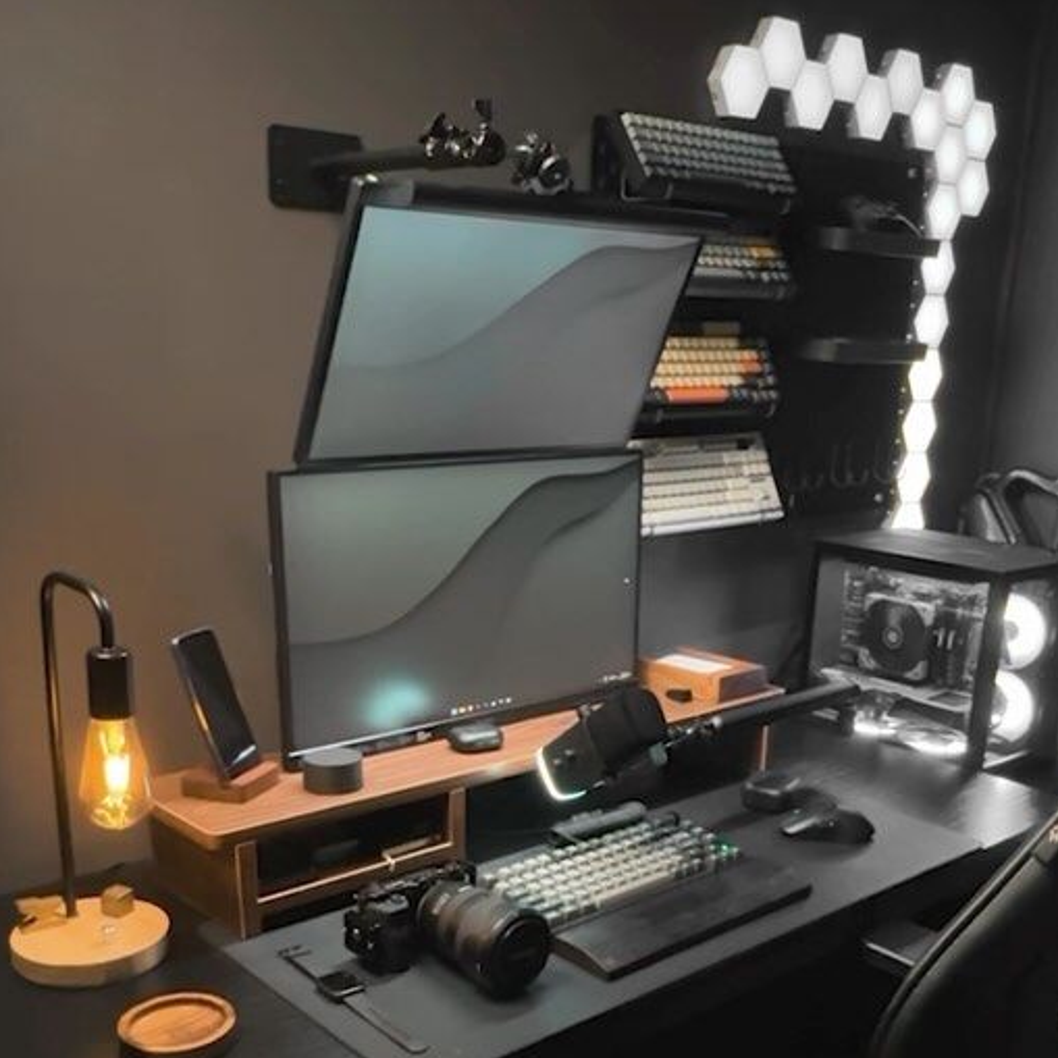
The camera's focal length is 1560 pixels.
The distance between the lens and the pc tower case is 2.4 meters.
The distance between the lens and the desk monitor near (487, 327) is 1.8 meters.
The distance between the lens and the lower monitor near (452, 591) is 1.9 meters.
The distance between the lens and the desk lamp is 1.5 meters.
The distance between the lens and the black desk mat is 1.6 meters.
